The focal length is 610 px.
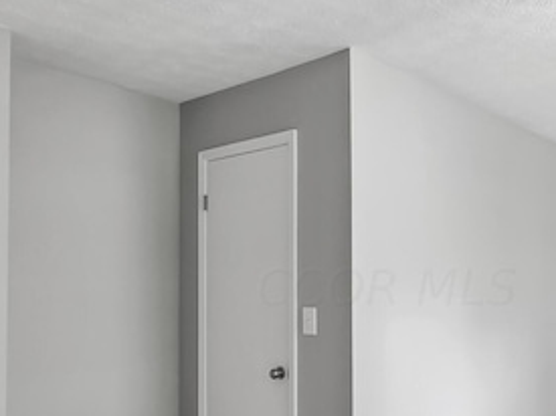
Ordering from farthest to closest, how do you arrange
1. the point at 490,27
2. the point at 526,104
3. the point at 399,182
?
the point at 526,104 > the point at 399,182 > the point at 490,27

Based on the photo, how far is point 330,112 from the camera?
9.85 feet

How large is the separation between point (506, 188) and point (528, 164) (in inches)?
17.1

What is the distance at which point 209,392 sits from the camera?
11.7ft

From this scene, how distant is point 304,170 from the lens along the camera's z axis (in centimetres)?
309

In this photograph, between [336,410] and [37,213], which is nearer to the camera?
[336,410]

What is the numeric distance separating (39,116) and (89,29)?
0.69 meters

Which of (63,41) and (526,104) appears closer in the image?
(63,41)

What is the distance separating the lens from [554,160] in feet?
15.2

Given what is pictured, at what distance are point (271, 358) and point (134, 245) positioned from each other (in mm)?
1083

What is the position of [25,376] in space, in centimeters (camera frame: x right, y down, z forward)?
(-124, 86, 323)

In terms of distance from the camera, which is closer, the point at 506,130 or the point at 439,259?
the point at 439,259

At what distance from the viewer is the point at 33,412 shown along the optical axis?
10.6ft

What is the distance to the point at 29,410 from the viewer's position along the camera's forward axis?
3228 millimetres

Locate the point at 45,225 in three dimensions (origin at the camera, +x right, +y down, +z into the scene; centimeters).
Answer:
(-115, 11, 338)

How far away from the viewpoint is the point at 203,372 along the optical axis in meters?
3.60

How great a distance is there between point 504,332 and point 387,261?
4.64 ft

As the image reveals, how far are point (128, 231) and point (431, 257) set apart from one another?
5.69 ft

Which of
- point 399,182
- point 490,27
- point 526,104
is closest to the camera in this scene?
point 490,27

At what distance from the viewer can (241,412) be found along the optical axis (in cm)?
333

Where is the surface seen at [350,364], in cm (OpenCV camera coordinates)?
(34, 73, 276)

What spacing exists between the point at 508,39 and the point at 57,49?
6.89 ft

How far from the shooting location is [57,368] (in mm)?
3335
